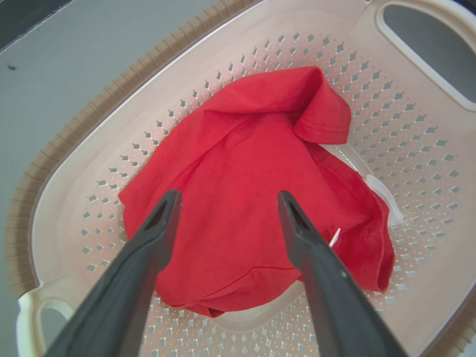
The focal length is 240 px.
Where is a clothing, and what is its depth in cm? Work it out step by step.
Pixel: (250, 164)
Endpoints: (235, 81), (268, 301)
Apparent span = sqrt((268 - 235)^2 + (301 - 81)^2) = 222 px
Real span ≈ 19.0 cm
Depth = focal length * real span / apparent span = 240 * 19.0 / 222 = 20.5 cm
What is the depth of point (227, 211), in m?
0.204
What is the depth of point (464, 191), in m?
0.161
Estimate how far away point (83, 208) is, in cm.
19.4
